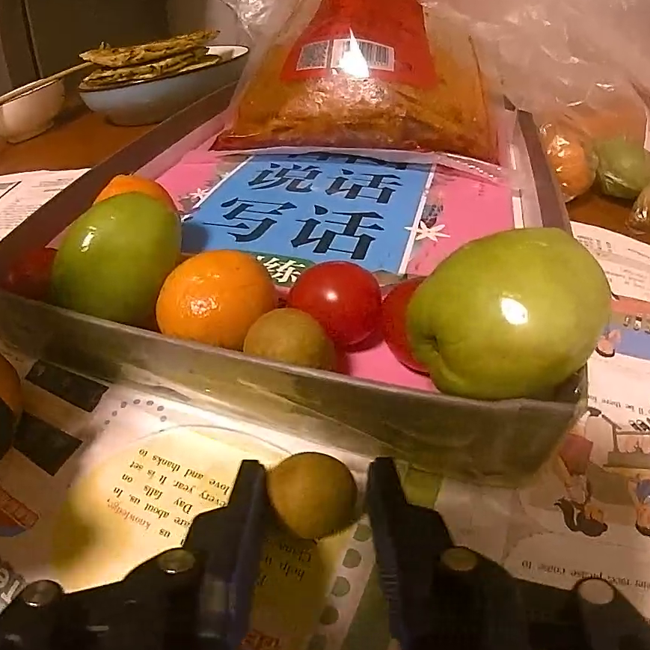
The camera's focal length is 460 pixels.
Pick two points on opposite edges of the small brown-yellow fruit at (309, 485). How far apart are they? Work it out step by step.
Real size ≈ 2.3 cm
Edges: (298, 453), (328, 535)
Apparent size = √((328 − 298)² + (535 − 453)²) = 87 px
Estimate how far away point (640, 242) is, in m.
0.215
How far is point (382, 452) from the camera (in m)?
0.128
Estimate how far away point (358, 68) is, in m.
0.233
